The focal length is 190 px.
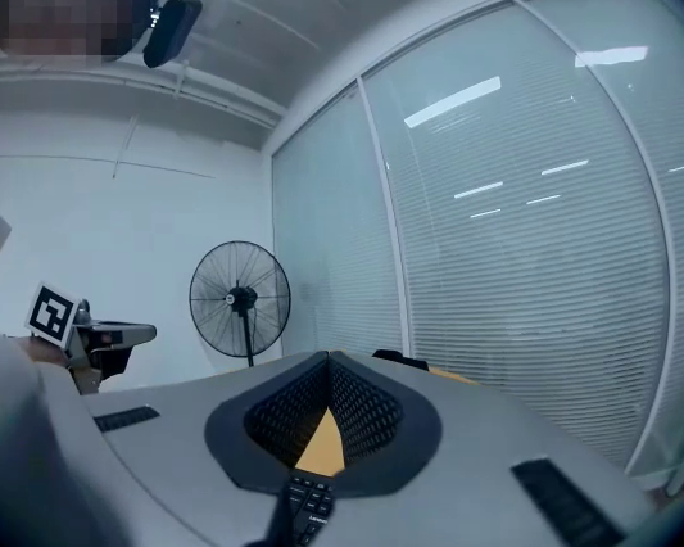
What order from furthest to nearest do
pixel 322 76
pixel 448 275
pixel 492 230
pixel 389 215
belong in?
pixel 322 76 → pixel 389 215 → pixel 448 275 → pixel 492 230

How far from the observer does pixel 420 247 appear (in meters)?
0.77

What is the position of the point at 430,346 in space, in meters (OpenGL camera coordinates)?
(0.368, -0.307, -0.761)

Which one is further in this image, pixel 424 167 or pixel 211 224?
pixel 211 224

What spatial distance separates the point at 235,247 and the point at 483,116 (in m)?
1.49

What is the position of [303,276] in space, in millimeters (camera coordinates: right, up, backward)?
(-255, -24, -1275)

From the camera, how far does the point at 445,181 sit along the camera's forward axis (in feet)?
2.18

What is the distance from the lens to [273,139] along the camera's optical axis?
144.0 centimetres

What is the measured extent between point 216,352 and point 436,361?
1.35m

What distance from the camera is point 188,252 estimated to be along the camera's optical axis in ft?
3.67

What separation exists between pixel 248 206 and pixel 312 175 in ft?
2.17

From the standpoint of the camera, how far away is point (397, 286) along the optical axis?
0.85m

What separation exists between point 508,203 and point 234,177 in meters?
1.80

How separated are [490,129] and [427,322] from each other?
2.653ft

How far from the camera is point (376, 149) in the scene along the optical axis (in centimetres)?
84.0

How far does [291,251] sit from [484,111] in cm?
133.1

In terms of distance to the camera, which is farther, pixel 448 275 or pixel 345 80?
pixel 345 80

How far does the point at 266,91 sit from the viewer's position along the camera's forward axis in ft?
3.96

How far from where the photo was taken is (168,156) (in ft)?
3.25

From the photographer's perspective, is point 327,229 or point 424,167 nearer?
point 424,167

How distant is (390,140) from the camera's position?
2.594 feet

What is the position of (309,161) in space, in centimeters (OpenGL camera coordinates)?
(-21.6, 75.7, -117.0)

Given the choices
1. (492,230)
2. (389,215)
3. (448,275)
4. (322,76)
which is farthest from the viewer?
(322,76)
